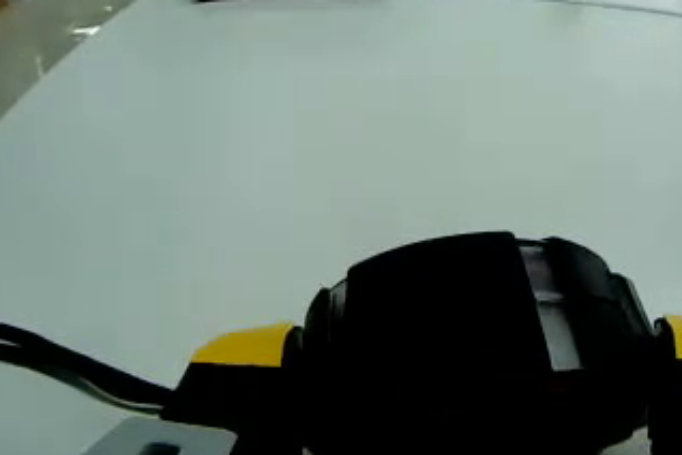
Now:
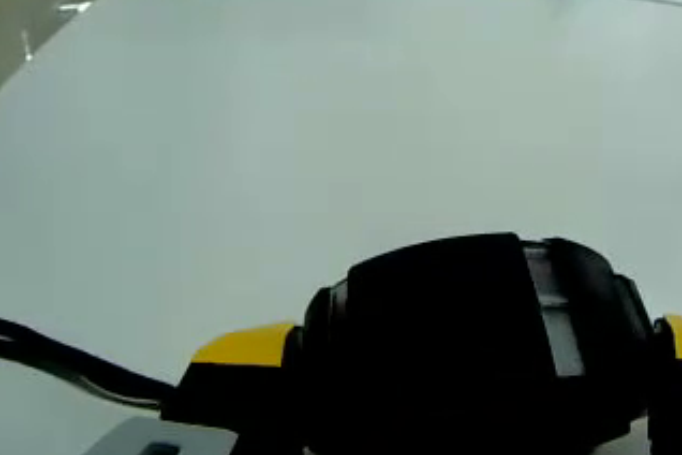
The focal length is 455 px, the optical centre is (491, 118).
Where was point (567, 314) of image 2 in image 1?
[563, 310]
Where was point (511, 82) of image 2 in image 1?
[518, 95]
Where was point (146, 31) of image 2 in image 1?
[158, 50]
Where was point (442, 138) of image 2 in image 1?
[450, 150]
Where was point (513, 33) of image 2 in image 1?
[521, 47]
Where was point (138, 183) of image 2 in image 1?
[148, 195]
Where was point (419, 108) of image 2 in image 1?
[426, 122]
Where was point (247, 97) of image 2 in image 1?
[257, 113]
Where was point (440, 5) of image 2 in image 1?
[448, 22]
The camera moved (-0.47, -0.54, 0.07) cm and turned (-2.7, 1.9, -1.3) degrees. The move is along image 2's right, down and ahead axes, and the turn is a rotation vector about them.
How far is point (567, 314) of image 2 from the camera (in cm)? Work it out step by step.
In image 1: (563, 310)
Lens distortion: too large to triangulate
Depth by eye ≈ 8.0 cm
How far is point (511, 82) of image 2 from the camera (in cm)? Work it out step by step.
In image 1: (518, 95)
Lens distortion: small
Corrected for the turn = (518, 95) rotated by (2.7, -1.9, 1.3) degrees = (504, 74)
Parallax in y = 74 - 82 = -8 px, too small to triangulate
Depth by eye ≈ 31.3 cm
